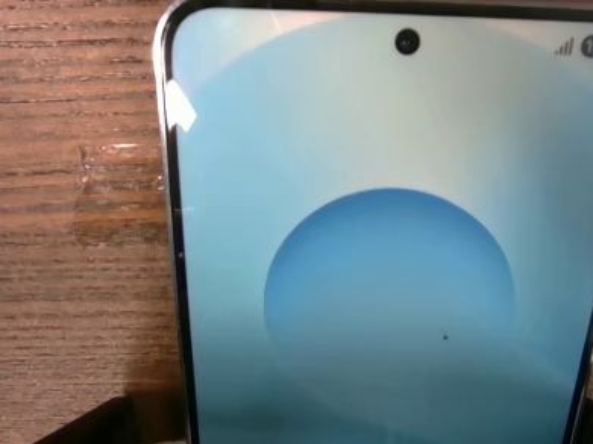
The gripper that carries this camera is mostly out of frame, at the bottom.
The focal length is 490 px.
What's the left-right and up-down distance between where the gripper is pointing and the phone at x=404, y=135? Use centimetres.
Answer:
0.8 right; 5.6 up
